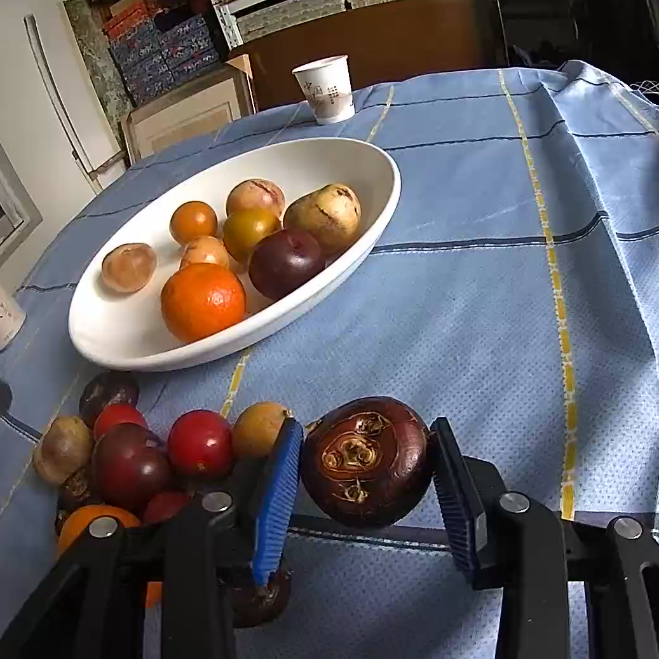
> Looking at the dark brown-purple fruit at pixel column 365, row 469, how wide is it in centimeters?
4.0 centimeters
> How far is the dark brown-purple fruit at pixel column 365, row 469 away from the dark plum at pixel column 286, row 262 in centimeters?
11.5 centimeters
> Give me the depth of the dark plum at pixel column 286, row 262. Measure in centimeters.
18.6 centimeters
